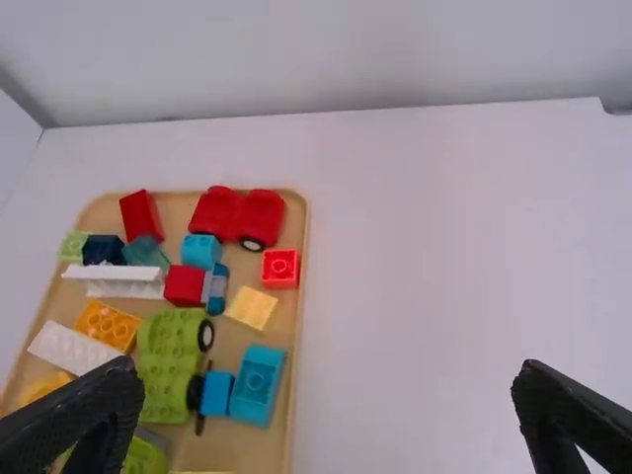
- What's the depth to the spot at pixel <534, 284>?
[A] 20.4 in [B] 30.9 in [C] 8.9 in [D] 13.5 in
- D
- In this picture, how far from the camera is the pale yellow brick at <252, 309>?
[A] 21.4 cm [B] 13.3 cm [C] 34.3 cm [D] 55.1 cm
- C
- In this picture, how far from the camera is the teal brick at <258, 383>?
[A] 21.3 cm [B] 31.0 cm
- B
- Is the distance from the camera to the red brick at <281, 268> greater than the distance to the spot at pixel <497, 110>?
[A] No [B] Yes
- A
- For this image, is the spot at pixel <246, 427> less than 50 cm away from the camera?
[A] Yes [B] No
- A
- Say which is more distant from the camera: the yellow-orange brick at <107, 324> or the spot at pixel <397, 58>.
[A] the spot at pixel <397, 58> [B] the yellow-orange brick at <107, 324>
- A
